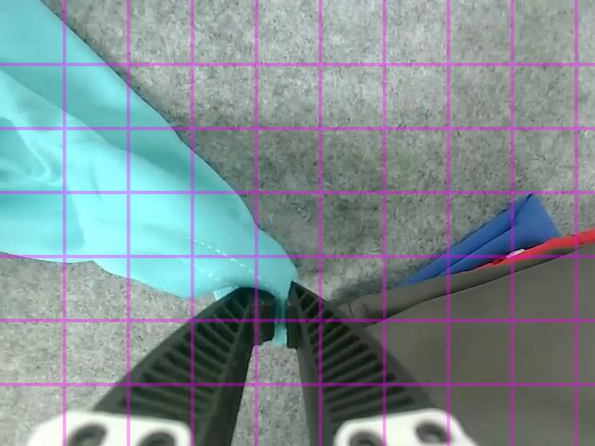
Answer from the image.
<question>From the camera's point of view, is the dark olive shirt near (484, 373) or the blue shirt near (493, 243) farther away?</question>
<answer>The blue shirt.</answer>
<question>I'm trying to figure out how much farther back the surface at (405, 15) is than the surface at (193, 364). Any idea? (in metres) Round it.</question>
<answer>0.14m.</answer>
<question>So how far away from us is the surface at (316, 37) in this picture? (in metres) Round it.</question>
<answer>0.23m.</answer>
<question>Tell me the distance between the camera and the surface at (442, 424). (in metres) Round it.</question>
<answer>0.07m.</answer>
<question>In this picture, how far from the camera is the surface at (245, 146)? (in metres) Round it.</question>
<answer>0.24m.</answer>
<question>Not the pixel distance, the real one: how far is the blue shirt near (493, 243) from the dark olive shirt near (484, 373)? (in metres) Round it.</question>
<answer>0.08m.</answer>
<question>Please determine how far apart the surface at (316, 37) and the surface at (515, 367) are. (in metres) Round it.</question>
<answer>0.20m.</answer>
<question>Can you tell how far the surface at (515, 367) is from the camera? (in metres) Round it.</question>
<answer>0.20m.</answer>
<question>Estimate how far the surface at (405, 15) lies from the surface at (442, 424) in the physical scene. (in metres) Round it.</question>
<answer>0.22m.</answer>
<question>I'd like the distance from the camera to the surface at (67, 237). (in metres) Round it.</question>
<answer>0.20m.</answer>
